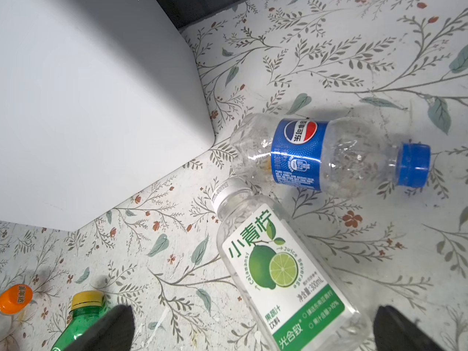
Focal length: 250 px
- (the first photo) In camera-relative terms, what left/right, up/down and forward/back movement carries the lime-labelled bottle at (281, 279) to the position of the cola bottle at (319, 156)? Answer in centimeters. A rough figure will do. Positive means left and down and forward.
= (-3, -9, 0)
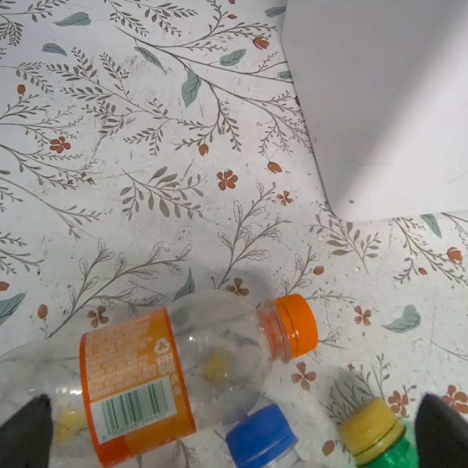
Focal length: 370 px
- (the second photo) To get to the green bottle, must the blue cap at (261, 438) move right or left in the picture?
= right
